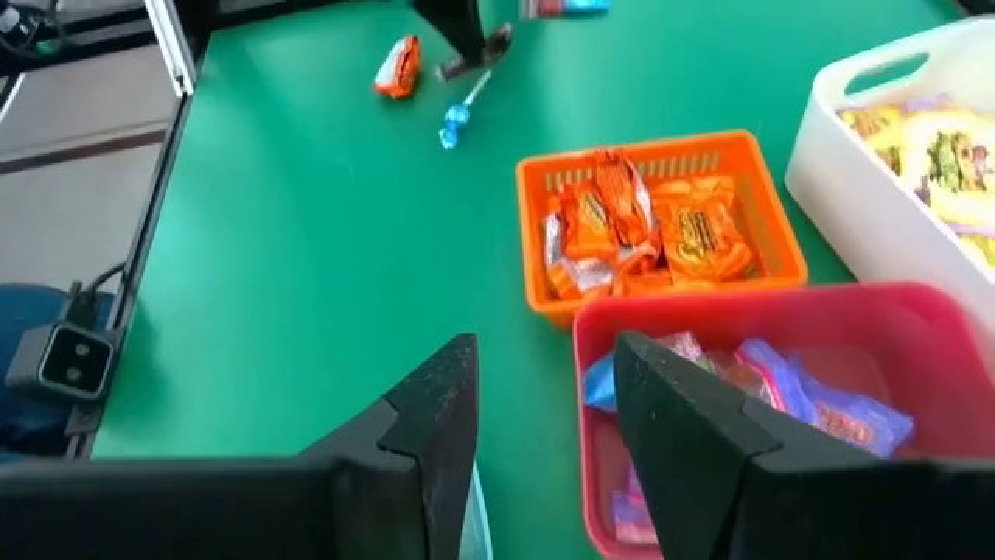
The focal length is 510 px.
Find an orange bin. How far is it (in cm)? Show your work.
Location: (546, 291)
Endpoints: (521, 247), (780, 201)
Apparent span = √((780 - 521)² + (247 - 201)²) = 263 px
Physical span ≈ 15.3 cm
Depth = focal length · physical span / apparent span = 510 · 15.3 / 263 = 29.7 cm
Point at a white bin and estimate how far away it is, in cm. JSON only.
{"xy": [871, 171], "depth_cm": 27.7}
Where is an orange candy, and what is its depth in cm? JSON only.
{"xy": [398, 66], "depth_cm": 46.6}
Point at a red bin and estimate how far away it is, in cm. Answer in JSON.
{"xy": [731, 318], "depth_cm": 27.9}
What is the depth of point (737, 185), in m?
0.326
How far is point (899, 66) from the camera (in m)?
0.365
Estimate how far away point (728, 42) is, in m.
0.446
